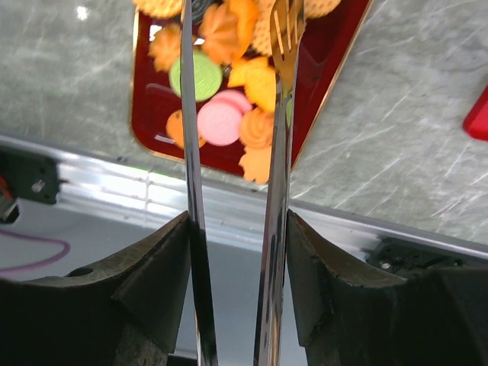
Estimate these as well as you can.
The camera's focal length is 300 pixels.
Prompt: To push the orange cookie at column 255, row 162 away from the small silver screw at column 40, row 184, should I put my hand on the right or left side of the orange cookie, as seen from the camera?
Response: left

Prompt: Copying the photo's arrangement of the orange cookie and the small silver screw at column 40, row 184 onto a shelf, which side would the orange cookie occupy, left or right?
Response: right

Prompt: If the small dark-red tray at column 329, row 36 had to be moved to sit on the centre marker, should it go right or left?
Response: left

